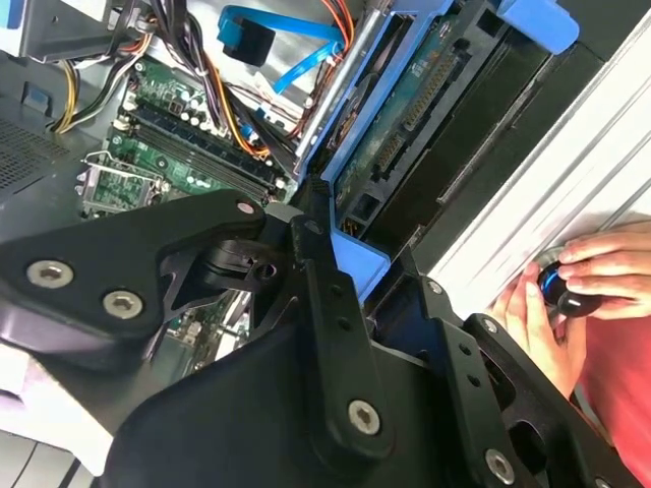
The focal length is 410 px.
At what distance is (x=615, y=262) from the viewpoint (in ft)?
1.240

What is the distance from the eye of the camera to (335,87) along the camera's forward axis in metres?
0.220

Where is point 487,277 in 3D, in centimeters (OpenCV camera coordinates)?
(18.8, 4.0, 46.0)

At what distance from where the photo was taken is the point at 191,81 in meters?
0.343

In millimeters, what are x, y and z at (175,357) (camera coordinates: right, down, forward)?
(-154, 120, 419)

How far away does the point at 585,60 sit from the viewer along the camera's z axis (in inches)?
7.35

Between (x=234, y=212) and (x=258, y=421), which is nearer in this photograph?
(x=258, y=421)

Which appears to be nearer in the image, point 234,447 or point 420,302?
point 234,447

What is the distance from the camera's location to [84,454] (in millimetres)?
61

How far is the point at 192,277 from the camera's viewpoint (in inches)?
3.97

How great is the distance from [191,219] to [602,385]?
0.684m

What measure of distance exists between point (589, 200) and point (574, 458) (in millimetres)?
405

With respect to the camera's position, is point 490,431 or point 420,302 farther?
point 420,302

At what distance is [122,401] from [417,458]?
0.049 metres

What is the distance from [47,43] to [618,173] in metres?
0.478

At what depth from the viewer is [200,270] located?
0.101 meters

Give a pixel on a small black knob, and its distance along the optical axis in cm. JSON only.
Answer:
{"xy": [570, 300], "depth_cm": 41.2}

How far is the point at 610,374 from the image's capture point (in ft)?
1.870
